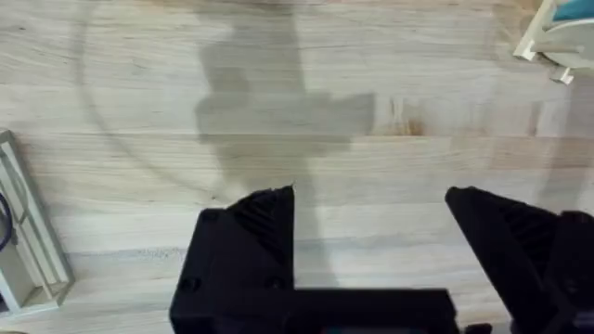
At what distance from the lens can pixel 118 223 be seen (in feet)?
1.246

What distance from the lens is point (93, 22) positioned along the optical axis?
1.014 feet

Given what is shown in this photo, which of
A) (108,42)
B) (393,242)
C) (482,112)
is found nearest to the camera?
(108,42)

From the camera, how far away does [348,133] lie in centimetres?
39.4

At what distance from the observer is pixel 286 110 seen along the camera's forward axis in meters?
0.371

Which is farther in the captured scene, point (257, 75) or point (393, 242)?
point (393, 242)

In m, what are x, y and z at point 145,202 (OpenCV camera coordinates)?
(-0.166, 0.036, 0.377)

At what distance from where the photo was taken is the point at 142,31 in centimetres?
31.9

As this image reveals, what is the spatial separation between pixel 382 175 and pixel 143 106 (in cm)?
28.5

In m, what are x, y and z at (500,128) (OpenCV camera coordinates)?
(0.264, -0.054, 0.432)

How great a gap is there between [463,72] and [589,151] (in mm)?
244

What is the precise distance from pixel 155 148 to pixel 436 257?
403 mm

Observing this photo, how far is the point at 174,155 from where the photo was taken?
365mm

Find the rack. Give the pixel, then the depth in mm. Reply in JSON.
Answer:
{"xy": [548, 42], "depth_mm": 363}

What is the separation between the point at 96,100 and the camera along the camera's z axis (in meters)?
0.332

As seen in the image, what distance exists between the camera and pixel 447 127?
0.416 meters

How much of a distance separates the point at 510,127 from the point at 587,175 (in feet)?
0.543

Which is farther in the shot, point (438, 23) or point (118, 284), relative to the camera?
point (118, 284)
